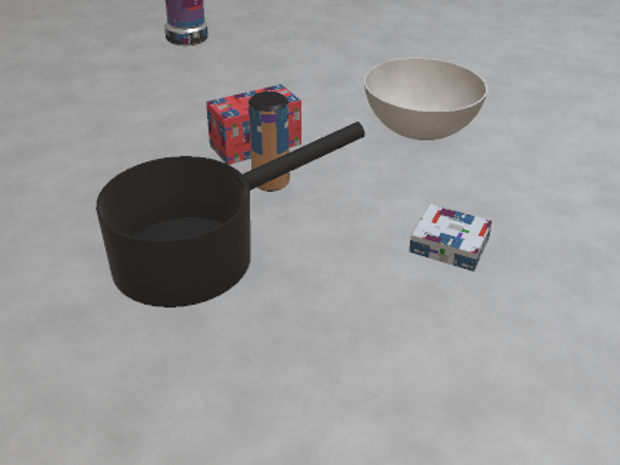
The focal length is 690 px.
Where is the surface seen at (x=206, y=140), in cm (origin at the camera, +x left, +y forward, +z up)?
(16.2, 108.4, 14.5)

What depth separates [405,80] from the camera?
1.159 metres

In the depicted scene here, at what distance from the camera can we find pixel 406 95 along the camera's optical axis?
116.1 cm

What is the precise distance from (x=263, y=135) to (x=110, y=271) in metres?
0.256

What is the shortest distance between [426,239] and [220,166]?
269mm

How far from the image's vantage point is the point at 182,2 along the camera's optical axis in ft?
4.350

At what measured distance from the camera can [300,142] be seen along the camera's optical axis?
3.518 ft

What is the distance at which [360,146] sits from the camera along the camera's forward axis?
1071mm

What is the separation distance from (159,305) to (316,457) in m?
0.259

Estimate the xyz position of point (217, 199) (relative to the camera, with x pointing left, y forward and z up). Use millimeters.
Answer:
(118, 892, 44)

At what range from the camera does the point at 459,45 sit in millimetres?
1404

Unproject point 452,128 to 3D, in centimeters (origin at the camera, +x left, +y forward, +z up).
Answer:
(-21.6, 102.9, 16.0)

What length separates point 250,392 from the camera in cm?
70.0

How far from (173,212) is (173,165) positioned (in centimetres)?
7.0

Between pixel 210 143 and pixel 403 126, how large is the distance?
0.297 m

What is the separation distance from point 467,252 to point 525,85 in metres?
0.565

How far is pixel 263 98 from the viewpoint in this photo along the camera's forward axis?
91.1cm

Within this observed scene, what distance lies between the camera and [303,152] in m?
0.851
